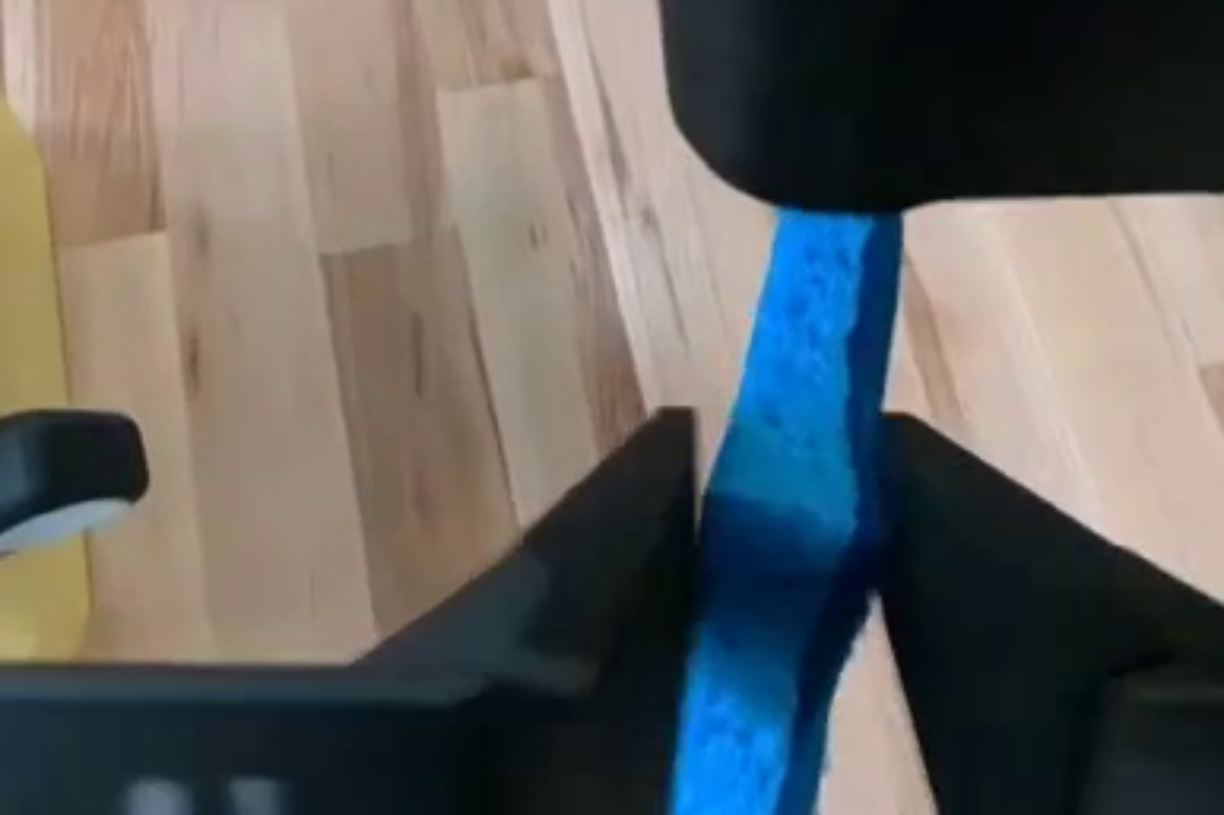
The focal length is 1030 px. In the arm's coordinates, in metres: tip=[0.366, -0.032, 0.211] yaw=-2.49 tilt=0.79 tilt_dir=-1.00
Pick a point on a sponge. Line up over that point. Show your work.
Sponge: at (794, 470)
Where the gripper would land: (802, 466)
Error right in the image ~ -0.003 m
Error up in the image ~ -0.004 m
Image right, in the arm's axes = (cos(yaw), sin(yaw)) = (cos(-2.49), sin(-2.49)) = (-0.795, -0.606)
Image up, in the arm's axes = (-sin(yaw), cos(yaw)) = (0.606, -0.795)
Move = error right * image right + error up * image up = -0.003 * (-0.795, -0.606) + (-0.004) * (0.606, -0.795) = (0.000, 0.005) m
Target = tip + move = (0.366, -0.032) + (0.000, 0.005) = (0.366, -0.027) m
Length of the move = sqrt(0.000**2 + 0.005**2) = 0.005 m
Lined up before moving (within 0.02 m)? 0.005 < 0.02, so yes
